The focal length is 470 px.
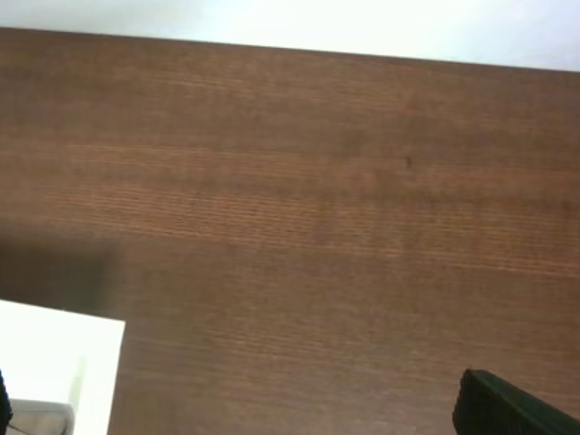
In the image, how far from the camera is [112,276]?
1.018 ft

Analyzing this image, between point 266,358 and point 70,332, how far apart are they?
0.125 meters

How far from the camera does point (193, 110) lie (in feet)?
1.109

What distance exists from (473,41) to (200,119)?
7.61 inches

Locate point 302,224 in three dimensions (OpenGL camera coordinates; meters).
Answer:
(0.007, -0.004, -0.328)

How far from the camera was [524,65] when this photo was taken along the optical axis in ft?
1.190

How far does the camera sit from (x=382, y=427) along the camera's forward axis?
0.306 metres

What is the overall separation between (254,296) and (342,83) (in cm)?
16.7

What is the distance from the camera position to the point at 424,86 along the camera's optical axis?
35.4 centimetres

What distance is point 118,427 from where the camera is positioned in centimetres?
29.2

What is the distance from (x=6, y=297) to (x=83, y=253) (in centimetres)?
6.1

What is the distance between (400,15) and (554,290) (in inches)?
8.10

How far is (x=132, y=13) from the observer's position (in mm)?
321

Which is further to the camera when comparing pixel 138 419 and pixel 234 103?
pixel 234 103

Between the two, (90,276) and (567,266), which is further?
(567,266)

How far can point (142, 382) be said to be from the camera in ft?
0.979

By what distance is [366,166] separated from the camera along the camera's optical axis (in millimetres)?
339

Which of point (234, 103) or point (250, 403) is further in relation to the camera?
point (234, 103)

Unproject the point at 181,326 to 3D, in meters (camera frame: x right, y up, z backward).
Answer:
(-0.072, -0.073, -0.308)

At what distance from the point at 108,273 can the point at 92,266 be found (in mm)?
13

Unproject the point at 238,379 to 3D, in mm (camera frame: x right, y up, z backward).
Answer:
(-34, -105, -304)
